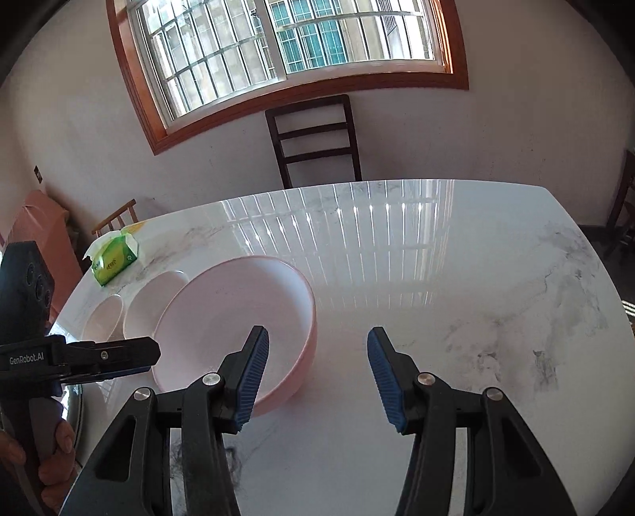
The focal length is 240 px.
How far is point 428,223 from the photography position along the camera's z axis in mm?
336

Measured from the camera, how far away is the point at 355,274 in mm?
297

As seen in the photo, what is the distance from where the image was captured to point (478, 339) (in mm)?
198

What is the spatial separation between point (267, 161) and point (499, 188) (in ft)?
3.066

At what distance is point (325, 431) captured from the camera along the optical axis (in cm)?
17.6

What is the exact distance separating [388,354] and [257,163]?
1.110m

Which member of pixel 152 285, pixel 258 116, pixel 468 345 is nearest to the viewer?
pixel 468 345

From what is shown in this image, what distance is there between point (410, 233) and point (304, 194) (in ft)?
0.783

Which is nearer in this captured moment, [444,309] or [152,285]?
[444,309]

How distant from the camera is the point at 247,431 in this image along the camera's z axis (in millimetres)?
186

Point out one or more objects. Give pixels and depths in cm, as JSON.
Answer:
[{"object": "marble worktop", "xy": [437, 278], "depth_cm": 26.4}]

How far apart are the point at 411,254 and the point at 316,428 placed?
0.232m

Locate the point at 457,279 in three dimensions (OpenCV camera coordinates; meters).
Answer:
(0.166, 0.011, 0.255)

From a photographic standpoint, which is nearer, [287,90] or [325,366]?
[325,366]

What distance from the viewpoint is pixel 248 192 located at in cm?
114.2

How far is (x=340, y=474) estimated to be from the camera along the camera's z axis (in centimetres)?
14.5

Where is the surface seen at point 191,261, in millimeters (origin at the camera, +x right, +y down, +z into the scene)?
(-226, -15, 404)

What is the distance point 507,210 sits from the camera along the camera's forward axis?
12.48 inches
